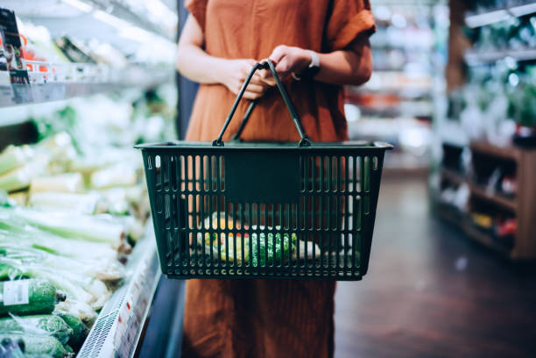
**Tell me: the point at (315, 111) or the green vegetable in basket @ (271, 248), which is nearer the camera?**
The green vegetable in basket @ (271, 248)

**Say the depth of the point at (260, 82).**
1.37 m

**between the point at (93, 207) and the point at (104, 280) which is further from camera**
The point at (93, 207)

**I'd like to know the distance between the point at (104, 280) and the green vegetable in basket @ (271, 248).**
0.39 m

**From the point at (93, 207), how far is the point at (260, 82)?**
0.59 m

